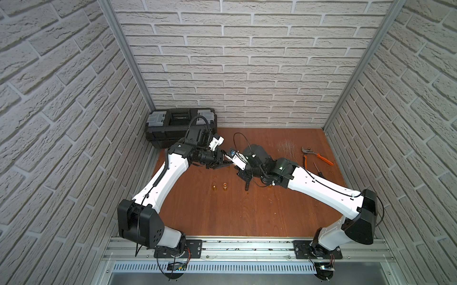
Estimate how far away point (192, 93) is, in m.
1.060
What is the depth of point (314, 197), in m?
0.483
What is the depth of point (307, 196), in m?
0.503
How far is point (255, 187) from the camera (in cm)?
94.2
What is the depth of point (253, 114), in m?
1.186
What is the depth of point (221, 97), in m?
1.091
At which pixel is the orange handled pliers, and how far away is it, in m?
(304, 151), 1.089 m
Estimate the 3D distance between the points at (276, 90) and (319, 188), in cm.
73.8
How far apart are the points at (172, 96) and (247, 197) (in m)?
0.760
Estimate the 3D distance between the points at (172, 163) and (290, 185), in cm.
35.5
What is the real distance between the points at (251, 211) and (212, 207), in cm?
19.8
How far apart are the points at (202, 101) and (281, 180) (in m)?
0.792
